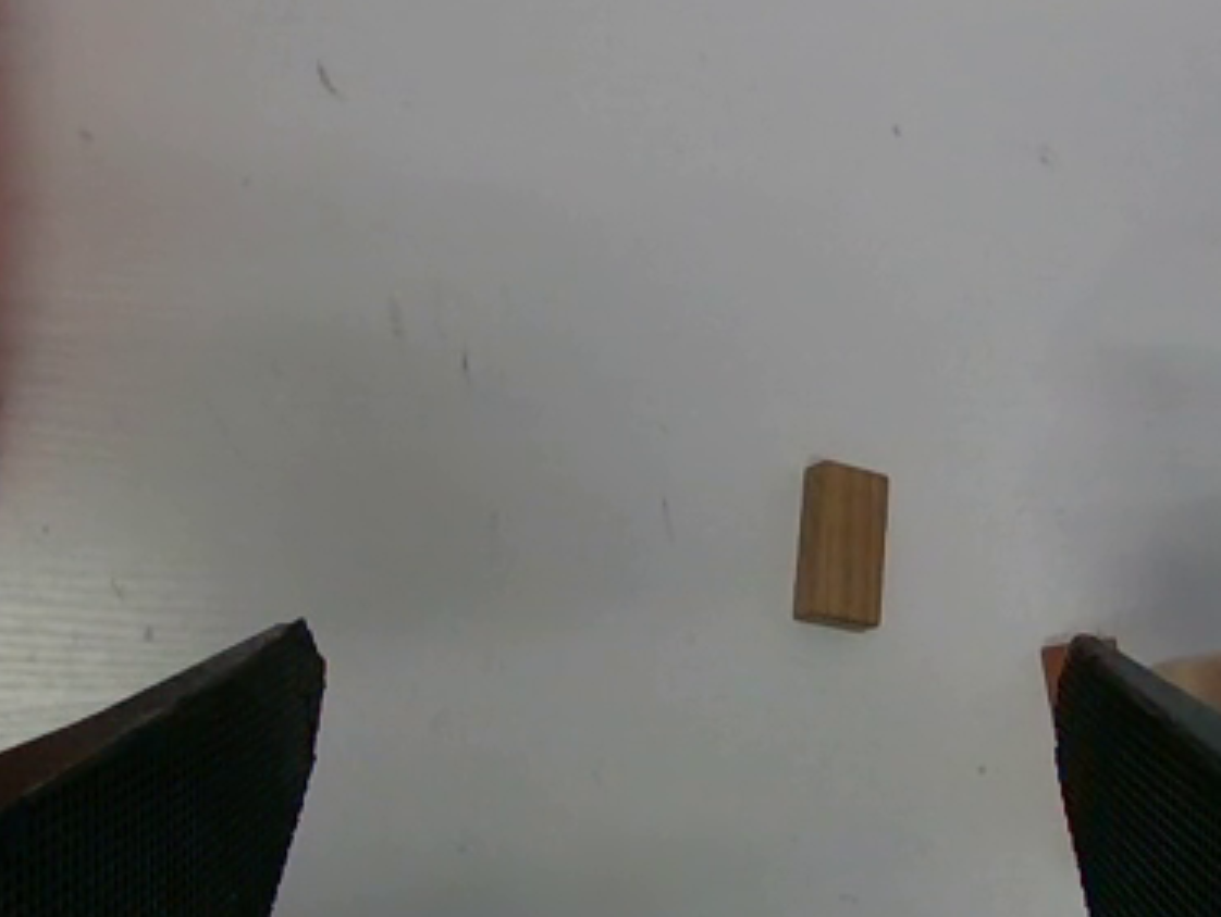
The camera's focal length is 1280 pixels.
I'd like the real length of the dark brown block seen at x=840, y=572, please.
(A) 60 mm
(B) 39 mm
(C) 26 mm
(A)
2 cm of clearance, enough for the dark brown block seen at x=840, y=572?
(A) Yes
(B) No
(B)
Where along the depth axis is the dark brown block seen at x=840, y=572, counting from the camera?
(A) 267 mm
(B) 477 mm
(B)
